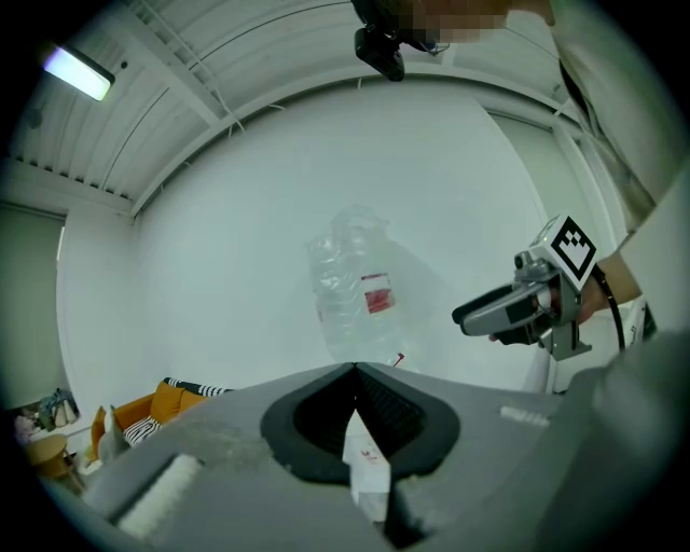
The photo places pixel (291, 232) at a depth of 79.3 cm.
A straight line from pixel (291, 232) to pixel (415, 347) would be 80.6 cm long.
Pixel (442, 185) is at a depth of 66.8 cm.
The distance from the camera to pixel (415, 347) is 64.8 cm.
Seen from the camera, pixel (437, 371) lies at a depth of 62.1 cm.
The direct distance between pixel (449, 364) and pixel (437, 371) works out to 6.1 cm.
The distance separating pixel (442, 185) and pixel (482, 291) is roughly 53.4 cm.
